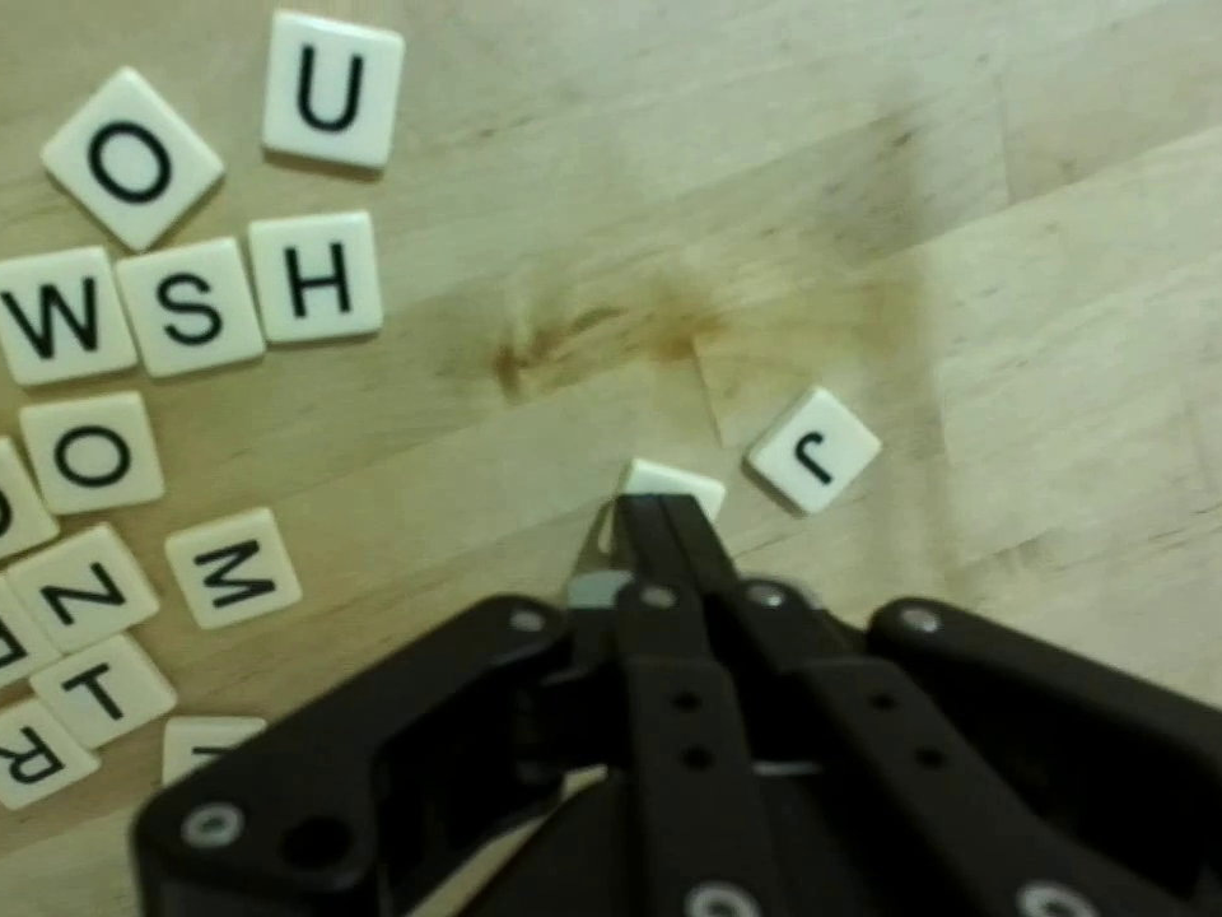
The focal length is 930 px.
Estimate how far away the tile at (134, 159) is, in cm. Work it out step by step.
Real size ≈ 1.9 cm
Endpoints: (87, 207), (178, 115)
Size in pixels = √((178 − 87)² + (207 − 115)²) = 129 px
Depth = focal length × real size ÷ size in pixels = 930 × 1.9 ÷ 129 = 13.7 cm
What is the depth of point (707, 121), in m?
0.150
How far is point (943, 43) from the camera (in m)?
0.151
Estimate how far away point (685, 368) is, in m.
0.165
